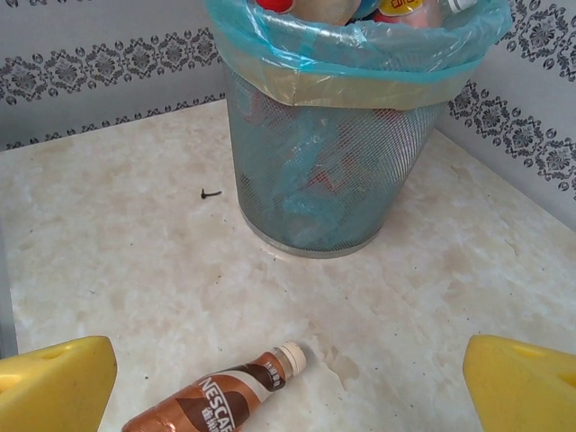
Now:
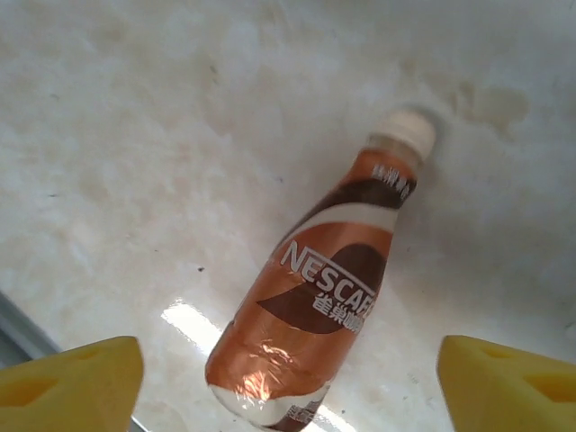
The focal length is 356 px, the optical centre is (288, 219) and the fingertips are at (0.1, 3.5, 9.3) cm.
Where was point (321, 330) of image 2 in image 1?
[199, 427]
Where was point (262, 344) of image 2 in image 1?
[166, 419]
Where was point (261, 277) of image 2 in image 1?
[184, 388]
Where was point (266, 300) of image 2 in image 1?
[181, 398]
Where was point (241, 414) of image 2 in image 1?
out of view
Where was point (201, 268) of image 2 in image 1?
[147, 377]
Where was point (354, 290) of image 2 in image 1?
[225, 416]
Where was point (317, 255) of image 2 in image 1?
[217, 388]
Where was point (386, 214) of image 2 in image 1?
[262, 390]
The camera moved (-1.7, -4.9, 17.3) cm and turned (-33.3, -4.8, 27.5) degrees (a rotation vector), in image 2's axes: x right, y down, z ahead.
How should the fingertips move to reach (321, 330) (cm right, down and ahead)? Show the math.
Match in image 1: (199, 427)
Lens distortion: small
Without the rotation = (199, 427) rotated by (33.3, 4.8, -27.5) degrees = (285, 214)
Shift in y = 214 - 330 = -116 px
Pixels from centre = 214 - 219 = -5 px
Depth = (focal length * move down - pixels from centre * move ahead) / shift = (356 * (-4.9) - (-5) * 17.3) / (-116) = (-1744.4 - (-86.5)) / (-116) = -1657.9 / (-116) = 14.3 cm
Right of the camera = (x - centre x) * depth / focal length = (321 - 288) * 14.3 / 356 = 1.3 cm
Down from the camera = (y - centre y) * depth / focal length = (330 - 219) * 14.3 / 356 = 4.5 cm
From the fingertips = (right, down, depth) - fingertips = (1.3, 4.5, 14.3) - (0.1, 3.5, 9.3) = (1.2, 1.0, 5.0) cm
Between the fingers? no
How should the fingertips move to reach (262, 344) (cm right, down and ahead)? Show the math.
Match in image 1: (166, 419)
Lens distortion: small
Without the rotation = (166, 419) rotated by (33.3, 4.8, -27.5) degrees = (257, 220)
Shift in y = 220 - 344 = -124 px
Pixels from centre = 220 - 219 = 1 px
Depth = (focal length * move down - pixels from centre * move ahead) / shift = (356 * (-4.9) - 1 * 17.3) / (-124) = (-1744.4 - 17.3) / (-124) = -1761.7 / (-124) = 14.2 cm
Right of the camera = (x - centre x) * depth / focal length = (262 - 288) * 14.2 / 356 = -1.0 cm
Down from the camera = (y - centre y) * depth / focal length = (344 - 219) * 14.2 / 356 = 5.0 cm
From the fingertips = (right, down, depth) - fingertips = (-1.0, 5.0, 14.2) - (0.1, 3.5, 9.3) = (-1.1, 1.5, 4.9) cm
Between the fingers? no
